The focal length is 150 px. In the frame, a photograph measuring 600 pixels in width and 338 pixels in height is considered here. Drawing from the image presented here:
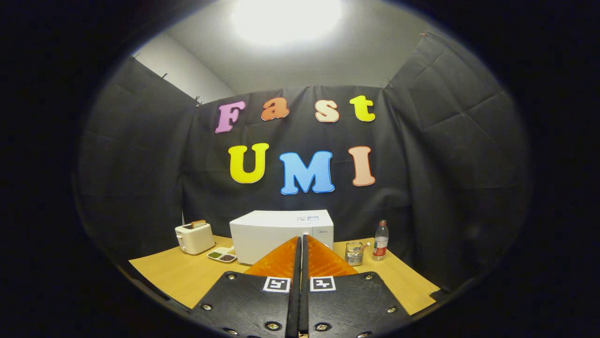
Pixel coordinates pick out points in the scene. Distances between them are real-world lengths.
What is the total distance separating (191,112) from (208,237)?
1263 mm

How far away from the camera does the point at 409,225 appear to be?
75.7cm

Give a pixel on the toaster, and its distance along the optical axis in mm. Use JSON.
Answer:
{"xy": [194, 238], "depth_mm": 537}

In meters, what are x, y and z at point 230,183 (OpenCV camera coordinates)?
(-0.509, 0.064, 0.971)

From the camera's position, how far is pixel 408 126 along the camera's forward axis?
0.795 meters

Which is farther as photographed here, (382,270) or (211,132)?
(211,132)

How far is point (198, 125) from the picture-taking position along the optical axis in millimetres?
1049

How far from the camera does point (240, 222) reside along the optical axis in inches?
20.70

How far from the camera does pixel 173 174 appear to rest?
853mm

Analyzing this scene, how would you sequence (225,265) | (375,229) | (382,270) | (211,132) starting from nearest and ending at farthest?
(382,270) < (225,265) < (375,229) < (211,132)

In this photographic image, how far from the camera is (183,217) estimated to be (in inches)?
36.24

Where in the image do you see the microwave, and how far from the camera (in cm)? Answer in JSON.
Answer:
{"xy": [281, 231], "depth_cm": 49.3}

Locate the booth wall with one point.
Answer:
(446, 155)

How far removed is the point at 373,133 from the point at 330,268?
1.091 meters

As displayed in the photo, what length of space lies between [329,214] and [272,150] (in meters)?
0.601

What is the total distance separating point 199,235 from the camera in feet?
1.914

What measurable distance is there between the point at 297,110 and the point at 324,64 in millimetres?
1650

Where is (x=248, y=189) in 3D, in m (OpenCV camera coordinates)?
(-0.370, 0.108, 0.962)

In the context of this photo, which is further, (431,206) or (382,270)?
(431,206)

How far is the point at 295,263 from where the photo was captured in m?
0.094
